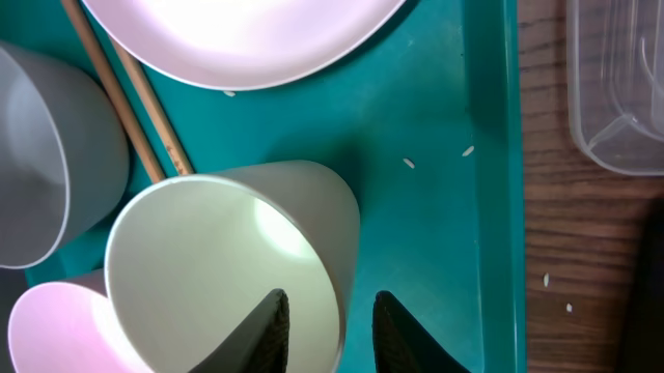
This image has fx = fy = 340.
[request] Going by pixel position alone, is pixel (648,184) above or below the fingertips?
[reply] above
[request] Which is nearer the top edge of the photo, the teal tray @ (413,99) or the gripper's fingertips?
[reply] the teal tray @ (413,99)
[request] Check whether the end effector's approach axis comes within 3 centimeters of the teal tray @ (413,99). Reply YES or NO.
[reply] NO
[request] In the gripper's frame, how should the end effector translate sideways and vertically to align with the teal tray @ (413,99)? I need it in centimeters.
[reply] right 3.7 centimeters and up 4.3 centimeters
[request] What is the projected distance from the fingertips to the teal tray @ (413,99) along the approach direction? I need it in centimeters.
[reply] 8.1 centimeters
